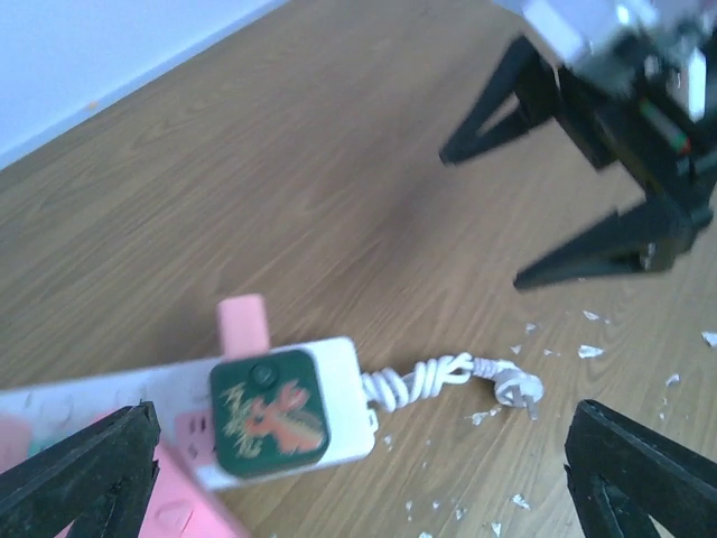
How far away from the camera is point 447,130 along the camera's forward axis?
1.543ft

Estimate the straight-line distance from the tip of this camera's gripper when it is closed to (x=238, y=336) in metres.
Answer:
0.173

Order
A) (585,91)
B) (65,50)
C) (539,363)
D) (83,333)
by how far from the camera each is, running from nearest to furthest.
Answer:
(585,91), (83,333), (539,363), (65,50)

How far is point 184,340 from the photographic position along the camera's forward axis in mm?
323

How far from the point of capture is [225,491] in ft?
0.913

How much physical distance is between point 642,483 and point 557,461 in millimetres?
281

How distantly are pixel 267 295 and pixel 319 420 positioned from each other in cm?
15.0

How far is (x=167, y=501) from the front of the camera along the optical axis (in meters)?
0.219

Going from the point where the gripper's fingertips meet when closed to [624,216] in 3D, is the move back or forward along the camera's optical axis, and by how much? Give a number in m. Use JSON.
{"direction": "forward", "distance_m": 0.100}

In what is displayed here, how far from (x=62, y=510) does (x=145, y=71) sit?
49.9 cm

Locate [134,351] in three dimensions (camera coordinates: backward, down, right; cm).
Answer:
(-31.5, 5.6, -16.0)

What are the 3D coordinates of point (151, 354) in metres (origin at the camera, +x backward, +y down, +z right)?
(-0.315, 0.058, -0.148)

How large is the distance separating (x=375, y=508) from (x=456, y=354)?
0.125m

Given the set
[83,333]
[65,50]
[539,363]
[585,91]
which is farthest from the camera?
[65,50]

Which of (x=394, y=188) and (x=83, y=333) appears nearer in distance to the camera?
(x=83, y=333)

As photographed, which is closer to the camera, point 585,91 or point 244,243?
point 585,91

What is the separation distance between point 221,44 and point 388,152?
0.238m

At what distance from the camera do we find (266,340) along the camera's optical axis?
0.255 meters

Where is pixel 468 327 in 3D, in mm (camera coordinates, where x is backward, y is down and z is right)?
(-357, 44, 91)

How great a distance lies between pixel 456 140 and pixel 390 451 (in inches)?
8.25

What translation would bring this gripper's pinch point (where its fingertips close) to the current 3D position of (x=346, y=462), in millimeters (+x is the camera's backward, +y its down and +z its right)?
(-201, 93, -8)

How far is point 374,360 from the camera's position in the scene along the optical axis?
13.14 inches

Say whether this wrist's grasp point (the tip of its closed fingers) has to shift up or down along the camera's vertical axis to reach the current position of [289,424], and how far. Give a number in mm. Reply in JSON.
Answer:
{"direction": "down", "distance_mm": 41}

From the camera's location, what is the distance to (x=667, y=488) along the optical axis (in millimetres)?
64

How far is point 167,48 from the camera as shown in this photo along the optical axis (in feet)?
1.548

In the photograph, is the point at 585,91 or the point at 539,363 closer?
the point at 585,91

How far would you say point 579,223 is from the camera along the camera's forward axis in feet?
1.403
